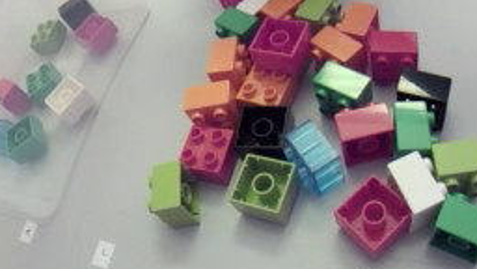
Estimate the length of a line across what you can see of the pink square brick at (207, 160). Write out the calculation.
Real span ≈ 3.4 cm
Edges: (204, 179), (213, 128)
Apparent span = √((213 - 204)² + (179 - 128)²) = 52 px
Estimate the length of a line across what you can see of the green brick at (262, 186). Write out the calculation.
Real span ≈ 3.7 cm
Edges: (236, 180), (295, 195)
Apparent span = √((295 - 236)² + (195 - 180)²) = 61 px
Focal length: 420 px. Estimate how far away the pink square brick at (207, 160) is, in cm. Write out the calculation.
Distance = focal length · real span / apparent span = 420 · 3.4 / 52 = 27.5 cm
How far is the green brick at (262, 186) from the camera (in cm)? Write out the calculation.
Distance = focal length · real span / apparent span = 420 · 3.7 / 61 = 25.5 cm
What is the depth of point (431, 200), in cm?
19.8
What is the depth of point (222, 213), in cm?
26.9
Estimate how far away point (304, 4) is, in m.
0.282
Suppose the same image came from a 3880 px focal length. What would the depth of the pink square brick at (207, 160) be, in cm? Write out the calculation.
Distance = focal length · real span / apparent span = 3880 · 3.4 / 52 = 253.7 cm
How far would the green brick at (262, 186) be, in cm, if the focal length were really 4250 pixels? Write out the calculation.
Distance = focal length · real span / apparent span = 4250 · 3.7 / 61 = 257.8 cm
